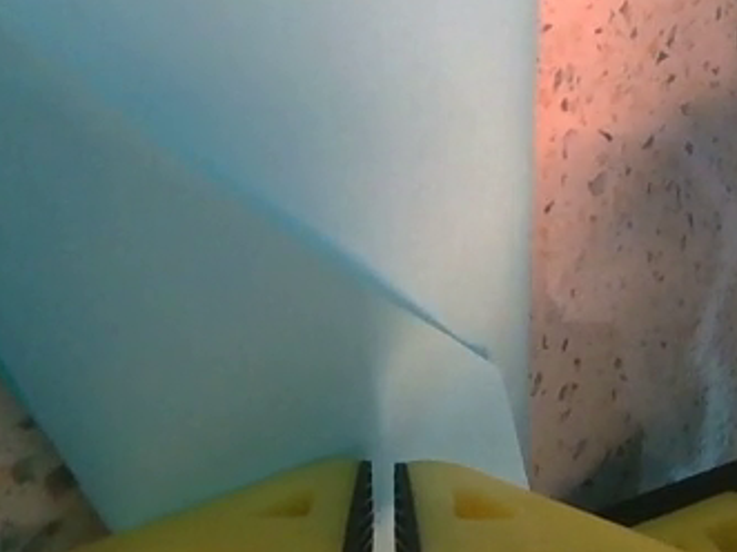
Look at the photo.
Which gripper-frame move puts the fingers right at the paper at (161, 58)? 0.018 m to the left, then 0.050 m up, then 0.000 m back
